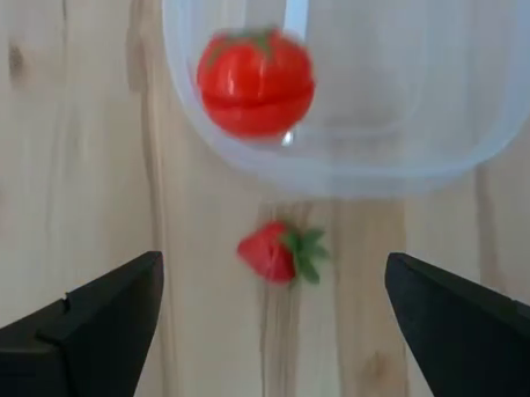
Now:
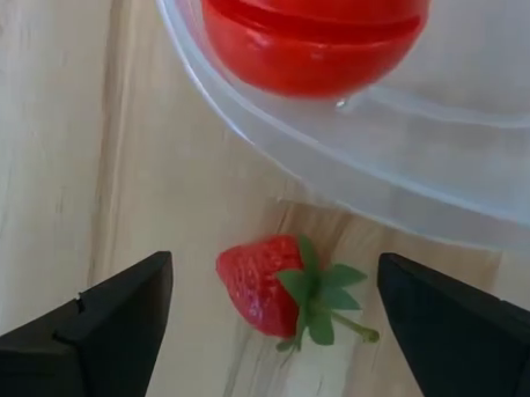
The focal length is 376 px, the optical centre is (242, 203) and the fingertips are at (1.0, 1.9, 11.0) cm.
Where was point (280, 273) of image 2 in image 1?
[277, 243]
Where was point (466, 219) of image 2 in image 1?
[374, 183]
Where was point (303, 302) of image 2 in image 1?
[295, 254]
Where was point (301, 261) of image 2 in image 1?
[287, 233]
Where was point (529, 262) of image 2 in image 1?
[417, 200]
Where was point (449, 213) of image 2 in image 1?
[364, 182]
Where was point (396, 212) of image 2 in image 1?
[334, 188]
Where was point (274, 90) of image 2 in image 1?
[246, 136]
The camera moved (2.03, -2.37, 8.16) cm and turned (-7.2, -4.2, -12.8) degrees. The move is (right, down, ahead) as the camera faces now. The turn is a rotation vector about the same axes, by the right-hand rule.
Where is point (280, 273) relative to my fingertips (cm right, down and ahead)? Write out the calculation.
Same point in image 1: (277, 243)
Lens distortion: small
With the camera's turn undone = (277, 243) rotated by (7.2, 4.2, 12.8) degrees = (300, 206)
Disparity in y = 206 - 273 = -67 px
Pixels from centre = 206 - 203 = 3 px
Depth = (focal length * move down - pixels from centre * move ahead) / disparity = (376 * (-2.37) - 3 * 8.16) / (-67) = (-891.12 - 24.48) / (-67) = -915.6 / (-67) = 13.7 cm
Right of the camera = (x - centre x) * depth / focal length = (280 - 242) * 13.7 / 376 = 1.4 cm
Down from the camera = (y - centre y) * depth / focal length = (273 - 203) * 13.7 / 376 = 2.6 cm
Offset = (right, down, depth) - fingertips = (1.4, 2.6, 13.7) - (1.0, 1.9, 11.0) = (0.4, 0.7, 2.7) cm
Between the fingers? no
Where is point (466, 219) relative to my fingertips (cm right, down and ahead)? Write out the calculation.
Same point in image 1: (374, 183)
Lens distortion: small
With the camera's turn undone = (374, 183) rotated by (7.2, 4.2, 12.8) degrees = (414, 168)
Disparity in x = 414 - 466 = -52 px
Pixels from centre = 414 - 242 = 172 px
Depth = (focal length * move right - pixels from centre * move ahead) / disparity = (376 * 2.03 - 172 * 8.16) / (-52) = (763.28 - 1403.52) / (-52) = -640.24 / (-52) = 12.3 cm
Right of the camera = (x - centre x) * depth / focal length = (466 - 242) * 12.3 / 376 = 7.3 cm
Down from the camera = (y - centre y) * depth / focal length = (219 - 203) * 12.3 / 376 = 0.5 cm
Offset = (right, down, depth) - fingertips = (7.3, 0.5, 12.3) - (1.0, 1.9, 11.0) = (6.3, -1.4, 1.3) cm
Between the fingers? no
